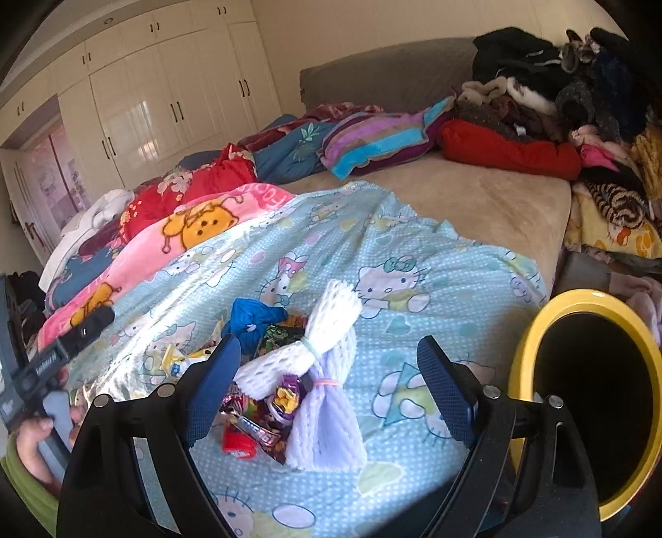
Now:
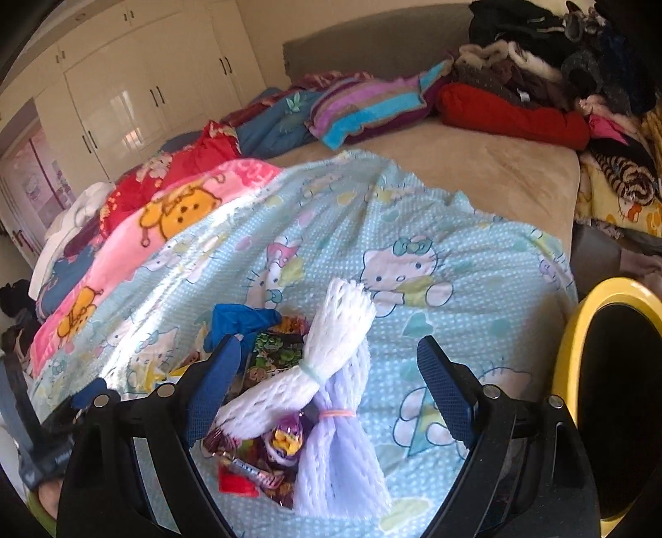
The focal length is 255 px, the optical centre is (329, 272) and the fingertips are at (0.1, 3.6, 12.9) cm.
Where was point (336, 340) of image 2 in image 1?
[330, 324]
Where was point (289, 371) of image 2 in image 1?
[293, 344]
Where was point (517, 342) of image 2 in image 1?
[483, 342]
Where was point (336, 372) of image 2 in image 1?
[328, 350]
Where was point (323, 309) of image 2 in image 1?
[321, 300]
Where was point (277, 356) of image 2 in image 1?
[282, 343]
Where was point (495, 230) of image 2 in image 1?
[471, 252]
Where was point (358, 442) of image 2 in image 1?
[342, 405]
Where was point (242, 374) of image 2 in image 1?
[253, 353]
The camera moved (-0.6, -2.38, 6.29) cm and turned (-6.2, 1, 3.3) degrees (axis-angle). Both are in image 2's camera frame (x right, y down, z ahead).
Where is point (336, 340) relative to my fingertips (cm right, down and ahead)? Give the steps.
Match in image 1: (330, 324)
Lens distortion: small
Without the rotation = (330, 324) rotated by (6.2, -1, -3.3) degrees = (328, 296)
Disparity in y = 296 − 340 = -44 px
Pixels from centre = 296 − 272 = 24 px
Depth = (focal length × move down − pixels from centre × move ahead) ÷ disparity = (255 × (-2.38) − 24 × 6.29) ÷ (-44) = (-606.9 − 150.96) ÷ (-44) = -757.86 ÷ (-44) = 17.2 cm
Right of the camera ≈ 0.5 cm
Down from the camera ≈ 4.8 cm
From the fingertips = (right, down, depth) − fingertips = (0.5, 4.8, 17.2) − (0.1, 3.6, 12.9) = (0.4, 1.2, 4.3) cm
Between the fingers? no
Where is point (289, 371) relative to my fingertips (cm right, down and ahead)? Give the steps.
Match in image 1: (293, 344)
Lens distortion: small
Without the rotation = (293, 344) rotated by (6.2, -1, -3.3) degrees = (293, 317)
Disparity in y = 317 − 371 = -54 px
Pixels from centre = 317 − 272 = 45 px
Depth = (focal length × move down − pixels from centre × move ahead) ÷ disparity = (255 × (-2.38) − 45 × 6.29) ÷ (-54) = (-606.9 − 283.05) ÷ (-54) = -889.95 ÷ (-54) = 16.5 cm
Right of the camera ≈ -2.7 cm
Down from the camera ≈ 6.8 cm
From the fingertips = (right, down, depth) − fingertips = (-2.7, 6.8, 16.5) − (0.1, 3.6, 12.9) = (-2.8, 3.2, 3.6) cm
Between the fingers? no
